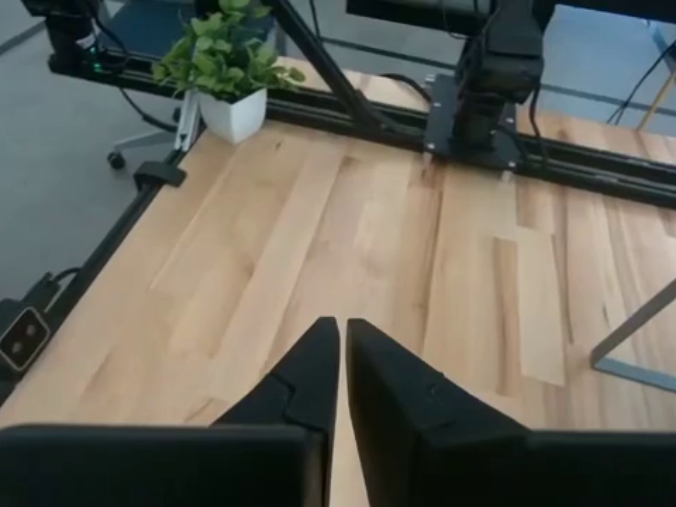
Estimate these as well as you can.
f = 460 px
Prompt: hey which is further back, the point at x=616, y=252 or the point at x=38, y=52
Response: point at x=38, y=52

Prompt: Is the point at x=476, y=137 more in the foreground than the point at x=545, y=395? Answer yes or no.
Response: No

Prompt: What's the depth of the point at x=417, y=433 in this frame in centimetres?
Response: 6

